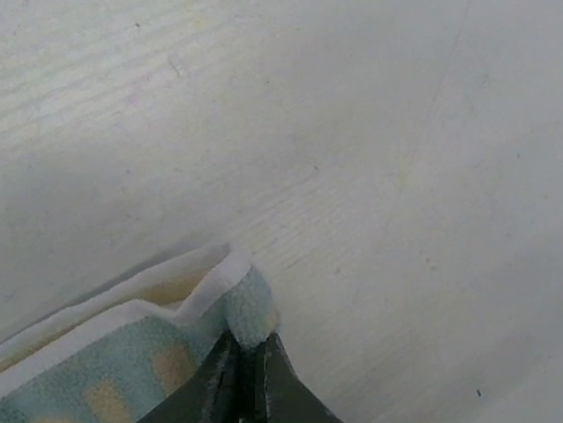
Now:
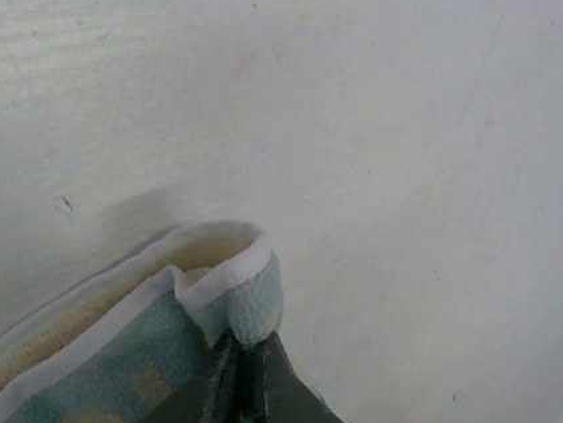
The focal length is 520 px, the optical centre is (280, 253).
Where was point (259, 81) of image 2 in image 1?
[159, 101]
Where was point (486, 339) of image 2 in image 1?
[519, 327]
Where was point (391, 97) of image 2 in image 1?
[333, 82]
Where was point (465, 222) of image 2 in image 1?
[465, 201]
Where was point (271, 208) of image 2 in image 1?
[197, 225]
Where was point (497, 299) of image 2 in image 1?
[529, 281]
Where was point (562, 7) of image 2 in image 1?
out of view
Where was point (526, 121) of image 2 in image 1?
[544, 69]
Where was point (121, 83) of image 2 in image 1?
[5, 135]
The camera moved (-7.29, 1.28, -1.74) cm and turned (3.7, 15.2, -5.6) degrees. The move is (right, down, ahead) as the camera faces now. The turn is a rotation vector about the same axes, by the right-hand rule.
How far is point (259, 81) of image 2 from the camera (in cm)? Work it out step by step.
Same point in image 1: (159, 101)
Lens distortion: small
Corrected for the turn = (159, 101) rotated by (-3.7, -15.2, 5.6) degrees = (20, 105)
Parallax in x = 20 − 259 = -239 px
Pixels from centre = 20 − 280 = -260 px
Depth = (focal length × move right − pixels from centre × move ahead) / parallax = (520 × (-7.29) − (-260) × (-1.74)) / (-239) = (-3790.8 − 452.4) / (-239) = -4243.2 / (-239) = 17.8 cm
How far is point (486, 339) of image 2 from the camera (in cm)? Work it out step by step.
Same point in image 1: (519, 327)
Lens distortion: small
Corrected for the turn = (519, 327) rotated by (-3.7, -15.2, 5.6) degrees = (360, 370)
Parallax in x = 360 − 486 = -126 px
Pixels from centre = 360 − 280 = 80 px
Depth = (focal length × move right − pixels from centre × move ahead) / parallax = (520 × (-7.29) − 80 × (-1.74)) / (-126) = (-3790.8 − (-139.2)) / (-126) = -3651.6 / (-126) = 29.0 cm
